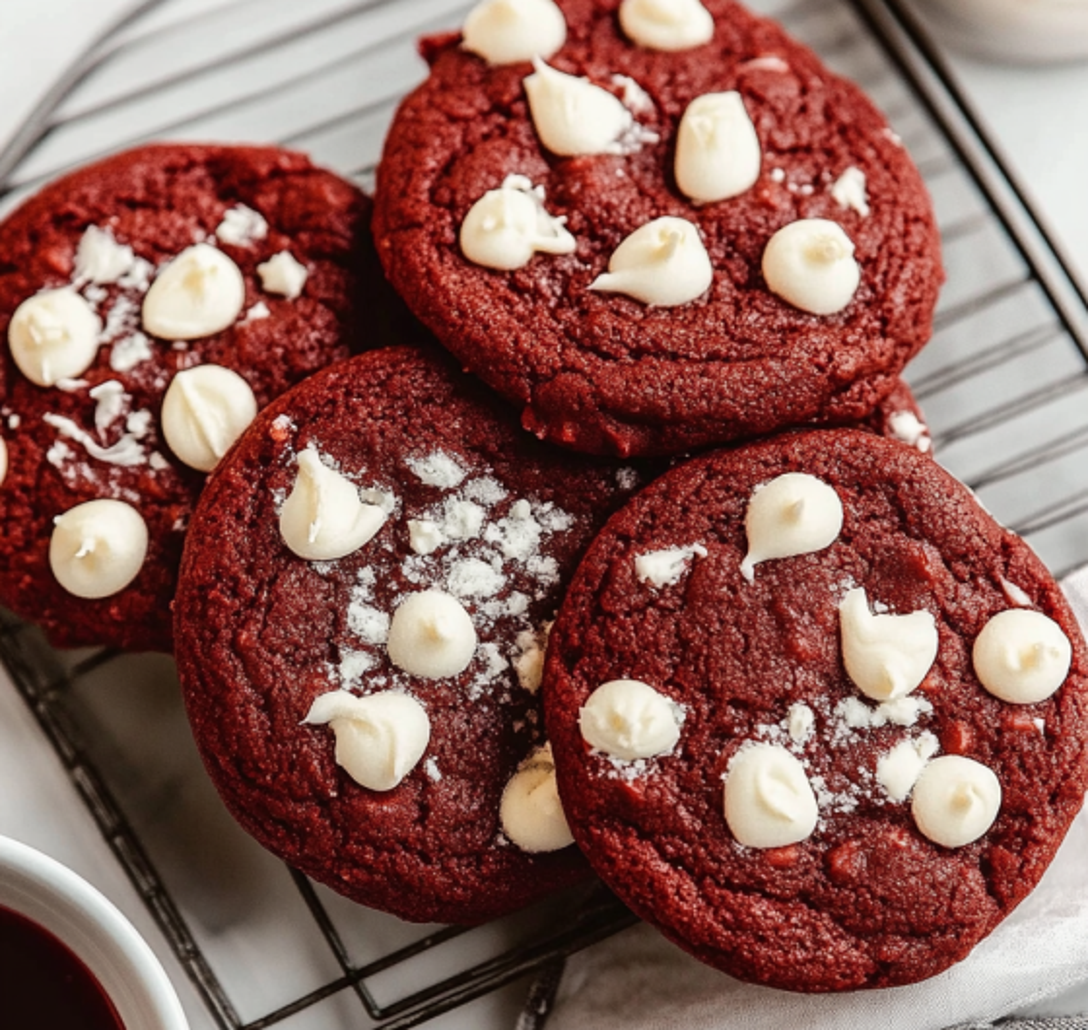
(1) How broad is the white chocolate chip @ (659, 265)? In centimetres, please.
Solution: 1.1 centimetres
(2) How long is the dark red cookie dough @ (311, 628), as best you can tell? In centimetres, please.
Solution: 7.4 centimetres
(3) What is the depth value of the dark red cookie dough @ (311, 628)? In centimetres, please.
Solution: 25.6 centimetres
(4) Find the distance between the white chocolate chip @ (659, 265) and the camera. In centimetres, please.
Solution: 25.4 centimetres
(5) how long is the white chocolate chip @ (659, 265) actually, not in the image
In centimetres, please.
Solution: 1.6 centimetres
